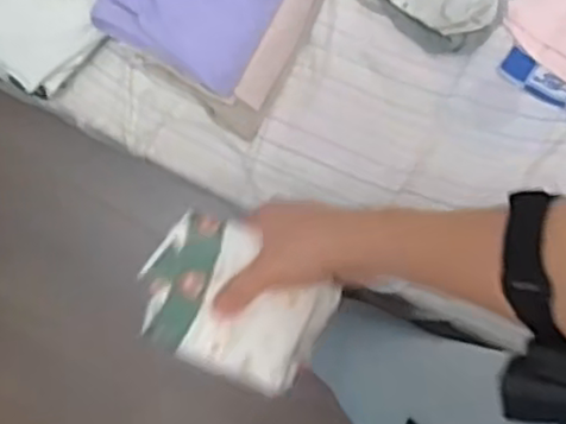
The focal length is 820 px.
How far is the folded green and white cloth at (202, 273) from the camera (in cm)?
54.6
